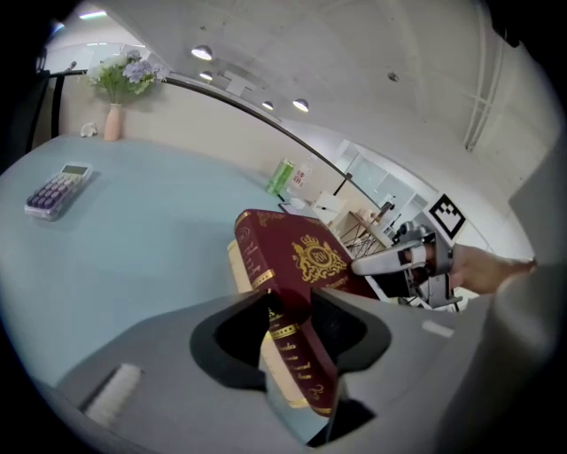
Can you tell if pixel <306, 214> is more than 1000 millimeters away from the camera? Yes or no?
no
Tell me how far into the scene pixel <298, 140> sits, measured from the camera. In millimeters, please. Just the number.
656
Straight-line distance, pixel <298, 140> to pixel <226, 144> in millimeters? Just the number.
378
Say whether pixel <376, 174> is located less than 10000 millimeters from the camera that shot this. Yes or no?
yes
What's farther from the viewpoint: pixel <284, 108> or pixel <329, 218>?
pixel <284, 108>
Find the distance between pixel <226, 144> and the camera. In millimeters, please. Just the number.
506
